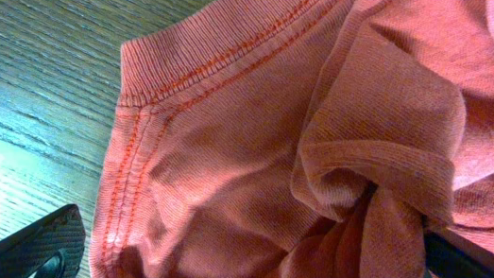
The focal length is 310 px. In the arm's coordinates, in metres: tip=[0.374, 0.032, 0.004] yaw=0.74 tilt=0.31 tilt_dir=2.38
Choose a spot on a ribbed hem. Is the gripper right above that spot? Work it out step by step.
Ribbed hem: at (223, 29)
Where the gripper would land: (231, 200)
Error right in the image ~ -0.004 m
Error up in the image ~ 0.059 m
Image right, in the arm's axes = (cos(yaw), sin(yaw)) = (cos(0.74), sin(0.74)) = (0.738, 0.674)
Image up, in the arm's axes = (-sin(yaw), cos(yaw)) = (-0.674, 0.738)
Move = error right * image right + error up * image up = -0.004 * (0.738, 0.674) + 0.059 * (-0.674, 0.738) = (-0.043, 0.041) m
Target = tip + move = (0.374, 0.032) + (-0.043, 0.041) = (0.331, 0.073) m
Length of the move = sqrt((-0.043)**2 + 0.041**2) = 0.059 m
Lined up (within 0.02 m)? 0.059 >= 0.02, so no
